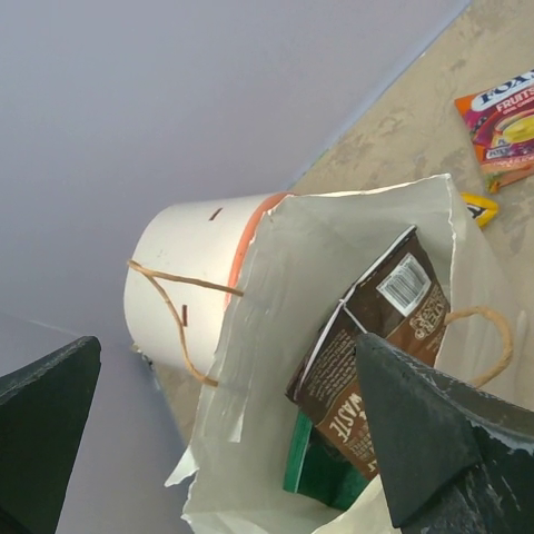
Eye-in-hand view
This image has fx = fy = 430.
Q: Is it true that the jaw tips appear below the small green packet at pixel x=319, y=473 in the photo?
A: No
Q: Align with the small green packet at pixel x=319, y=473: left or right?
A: Right
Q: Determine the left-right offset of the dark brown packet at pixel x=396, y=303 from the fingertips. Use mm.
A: 127 mm right
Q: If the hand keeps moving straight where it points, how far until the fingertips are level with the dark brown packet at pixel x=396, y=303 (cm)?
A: Roughly 13.3 cm
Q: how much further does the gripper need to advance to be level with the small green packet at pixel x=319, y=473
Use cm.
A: Roughly 4.6 cm
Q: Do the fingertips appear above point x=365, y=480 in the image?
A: Yes
